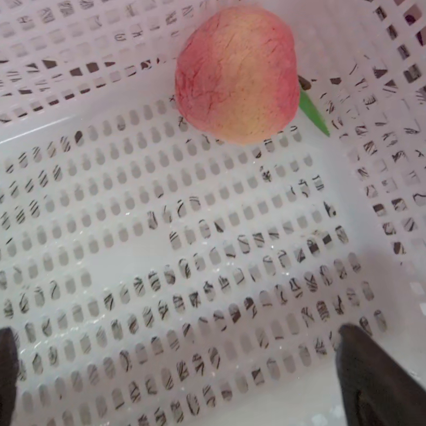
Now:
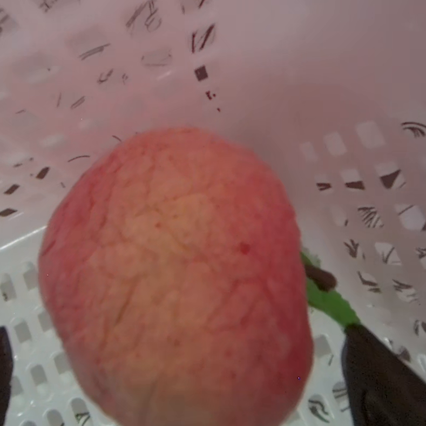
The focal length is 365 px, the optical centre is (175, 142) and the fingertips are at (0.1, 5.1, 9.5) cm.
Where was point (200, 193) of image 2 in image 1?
[255, 29]
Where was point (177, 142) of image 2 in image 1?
[245, 8]
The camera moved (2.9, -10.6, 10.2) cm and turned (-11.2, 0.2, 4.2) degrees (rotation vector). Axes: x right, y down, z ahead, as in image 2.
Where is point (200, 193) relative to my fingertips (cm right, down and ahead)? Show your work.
In image 1: (255, 29)
Lens distortion: small, but non-square pixels can throw off triangulation
Depth ≈ 7.5 cm
Right of the camera = (x - centre x) · depth / focal length = (200 - 175) · 7.5 / 365 = 0.5 cm
Down from the camera = (y - centre y) · depth / focal length = (193 - 142) · 7.5 / 365 = 1.0 cm
From the fingertips = (right, down, depth) - fingertips = (0.5, 1.0, 7.5) - (0.1, 5.1, 9.5) = (0.4, -4.1, -2.0) cm
Would closing now pinch that exact spot? no
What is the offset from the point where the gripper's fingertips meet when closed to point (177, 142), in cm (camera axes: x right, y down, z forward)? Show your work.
In image 1: (245, 8)
Lens distortion: small, but non-square pixels can throw off triangulation
Depth ≈ 8.3 cm
Right of the camera = (x - centre x) · depth / focal length = (177 - 175) · 8.3 / 365 = 0.0 cm
Down from the camera = (y - centre y) · depth / focal length = (142 - 142) · 8.3 / 365 = 0.0 cm
From the fingertips = (right, down, depth) - fingertips = (0.0, 0.0, 8.3) - (0.1, 5.1, 9.5) = (-0.1, -5.1, -1.2) cm
Would closing now pinch that exact spot? no
